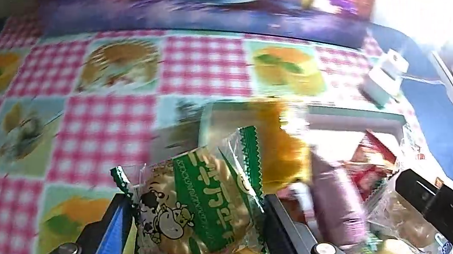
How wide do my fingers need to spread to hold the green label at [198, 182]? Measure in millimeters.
It's about 17 millimeters across.
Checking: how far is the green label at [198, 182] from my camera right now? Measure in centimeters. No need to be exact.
11 centimeters.
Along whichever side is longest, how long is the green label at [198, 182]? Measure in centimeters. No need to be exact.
Estimated 4 centimeters.
